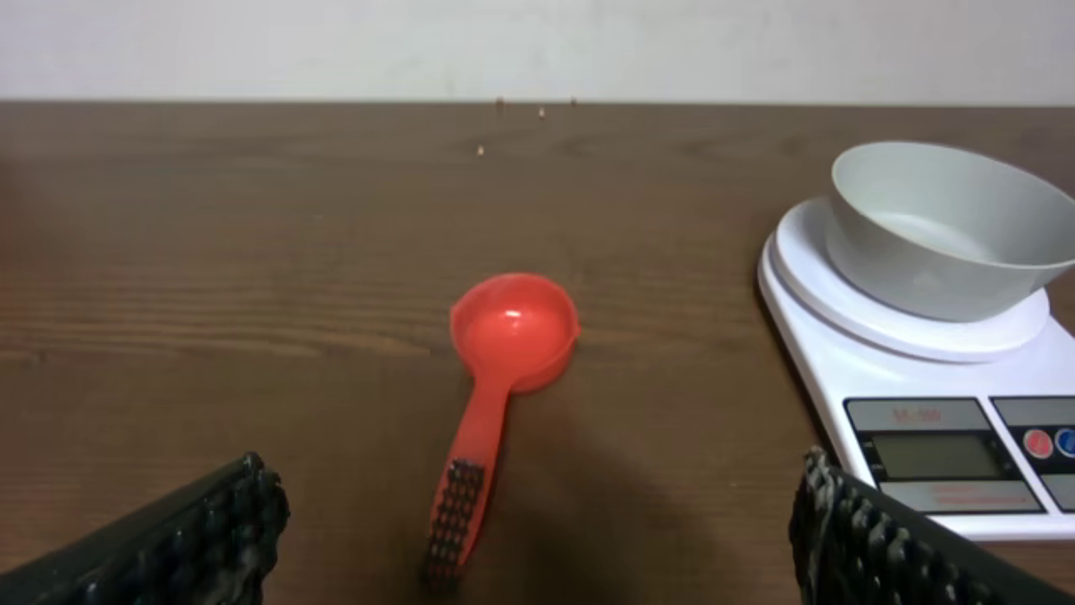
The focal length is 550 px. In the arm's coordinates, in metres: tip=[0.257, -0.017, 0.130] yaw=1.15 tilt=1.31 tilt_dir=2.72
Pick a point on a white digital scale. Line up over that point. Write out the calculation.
White digital scale: at (943, 395)
Where the gripper would land: below the picture
Offset right in the picture ≈ 0.194 m
Offset up in the picture ≈ 0.115 m
Picture right, in the arm's axes = (cos(yaw), sin(yaw)) = (cos(1.15), sin(1.15)) = (0.408, 0.913)
Picture up, in the arm's axes = (-sin(yaw), cos(yaw)) = (-0.913, 0.408)
Move = offset right * picture right + offset up * picture up = 0.194 * (0.408, 0.913) + 0.115 * (-0.913, 0.408) = (-0.026, 0.224) m
Goal = tip + move = (0.257, -0.017) + (-0.026, 0.224) = (0.231, 0.207) m
Length of the move = sqrt((-0.026)^2 + 0.224^2) = 0.226 m
Lined up already (within 0.02 m)? 0.226 >= 0.02, so no
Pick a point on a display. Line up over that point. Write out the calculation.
Display: at (919, 456)
Where the gripper would land: below the picture
Offset right in the picture ≈ 0.168 m
Offset up in the picture ≈ 0.084 m
Picture right, in the arm's axes = (cos(yaw), sin(yaw)) = (cos(1.15), sin(1.15)) = (0.408, 0.913)
Picture up, in the arm's axes = (-sin(yaw), cos(yaw)) = (-0.913, 0.408)
Move = offset right * picture right + offset up * picture up = 0.168 * (0.408, 0.913) + 0.084 * (-0.913, 0.408) = (-0.008, 0.188) m
Goal = tip + move = (0.257, -0.017) + (-0.008, 0.188) = (0.249, 0.171) m
Length of the move = sqrt((-0.008)^2 + 0.188^2) = 0.188 m
Lined up already (within 0.02 m)? 0.188 >= 0.02, so no
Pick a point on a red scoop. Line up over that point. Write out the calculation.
Red scoop: at (513, 316)
Where the gripper would land: below the picture
Offset right in the picture ≈ -0.014 m
Offset up in the picture ≈ 0.178 m
Picture right, in the arm's axes = (cos(yaw), sin(yaw)) = (cos(1.15), sin(1.15)) = (0.408, 0.913)
Picture up, in the arm's axes = (-sin(yaw), cos(yaw)) = (-0.913, 0.408)
Move = offset right * picture right + offset up * picture up = -0.014 * (0.408, 0.913) + 0.178 * (-0.913, 0.408) = (-0.168, 0.060) m
Goal = tip + move = (0.257, -0.017) + (-0.168, 0.060) = (0.089, 0.043) m
Length of the move = sqrt((-0.168)^2 + 0.060^2) = 0.178 m
Lined up already (within 0.02 m)? 0.178 >= 0.02, so no
